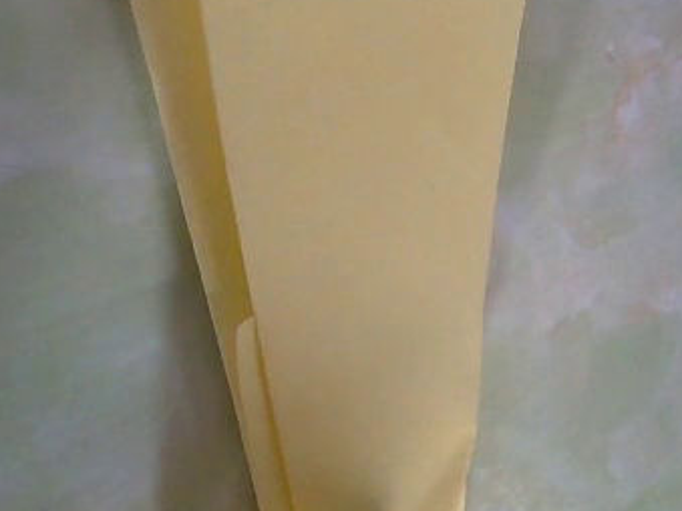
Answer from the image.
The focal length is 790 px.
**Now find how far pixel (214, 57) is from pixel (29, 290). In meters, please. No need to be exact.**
It's about 0.03 meters.

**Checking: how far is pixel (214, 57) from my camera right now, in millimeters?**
I'd say 73 millimeters.

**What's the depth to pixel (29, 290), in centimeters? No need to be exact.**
About 7 centimeters.

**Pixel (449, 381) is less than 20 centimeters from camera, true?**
Yes

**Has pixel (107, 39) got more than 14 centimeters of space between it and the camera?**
No

